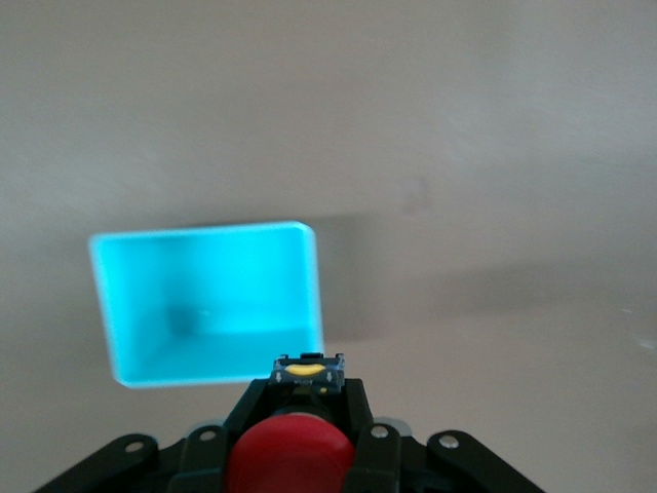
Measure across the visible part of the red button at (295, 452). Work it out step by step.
True span ≈ 3.3 cm
Endpoints: (231, 452), (353, 452)
Span in the image = 353 − 231 = 122 px
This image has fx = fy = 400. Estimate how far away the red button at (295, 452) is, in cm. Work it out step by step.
Depth = focal length × true span / span in the image = 400 × 3.3 / 122 = 10.8 cm
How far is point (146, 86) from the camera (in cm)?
30.6
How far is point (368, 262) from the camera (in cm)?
33.1
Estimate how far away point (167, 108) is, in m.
0.309
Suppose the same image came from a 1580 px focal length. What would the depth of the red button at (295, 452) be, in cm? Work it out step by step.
Depth = focal length × true span / span in the image = 1580 × 3.3 / 122 = 42.7 cm
